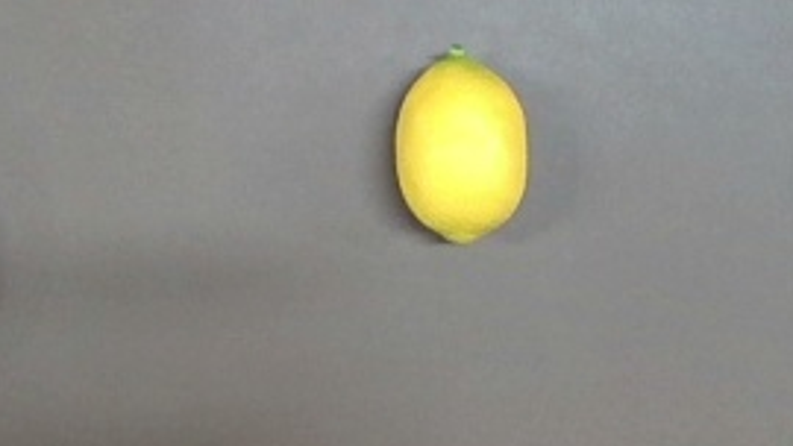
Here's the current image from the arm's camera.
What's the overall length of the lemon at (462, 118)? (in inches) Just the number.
3.5
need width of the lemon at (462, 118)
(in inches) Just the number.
2.4
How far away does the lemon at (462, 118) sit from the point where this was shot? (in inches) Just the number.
20.4
